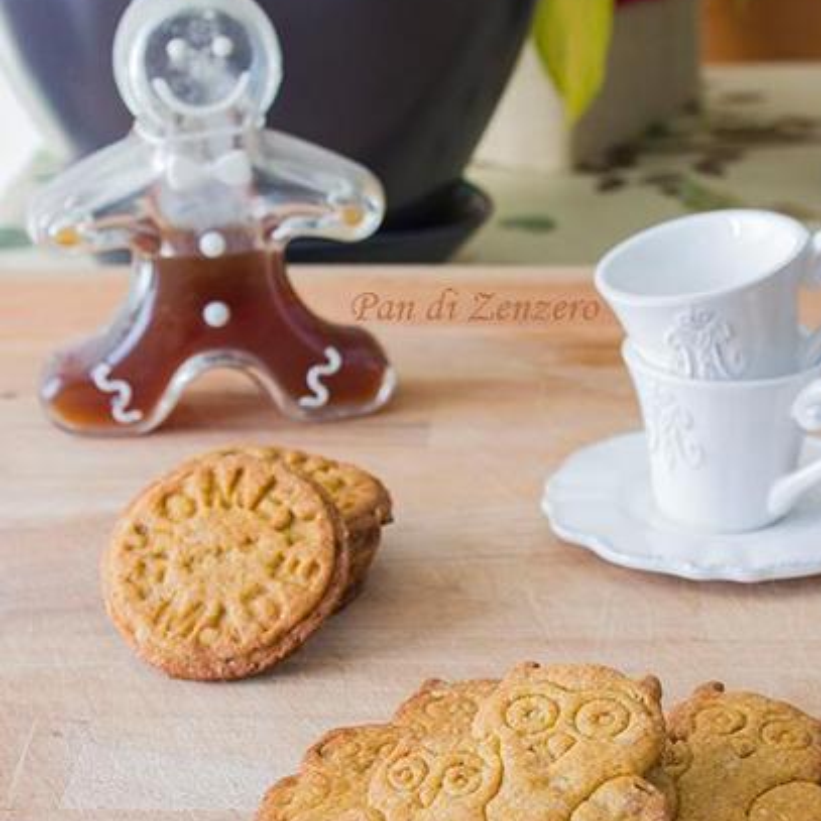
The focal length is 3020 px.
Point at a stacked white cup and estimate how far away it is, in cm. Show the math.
Pixel: (737, 360)
Endpoints: (729, 210), (749, 529)
Apparent size = sqrt((749 - 729)**2 + (529 - 210)**2) = 320 px
True size ~ 10.0 cm
Distance = focal length * true size / apparent size = 3020 * 10.0 / 320 = 94.4 cm
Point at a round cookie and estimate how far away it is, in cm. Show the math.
Pixel: (224, 567)
Endpoints: (113, 622), (337, 513)
Apparent size = sqrt((337 - 113)**2 + (622 - 513)**2) = 249 px
True size ~ 7.5 cm
Distance = focal length * true size / apparent size = 3020 * 7.5 / 249 = 91.0 cm
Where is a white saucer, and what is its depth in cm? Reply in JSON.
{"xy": [765, 553], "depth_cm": 94.5}
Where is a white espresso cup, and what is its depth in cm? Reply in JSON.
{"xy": [733, 291], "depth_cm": 91.3}
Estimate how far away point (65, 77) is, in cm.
122.1
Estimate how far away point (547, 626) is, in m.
0.92
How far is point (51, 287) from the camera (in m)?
1.16
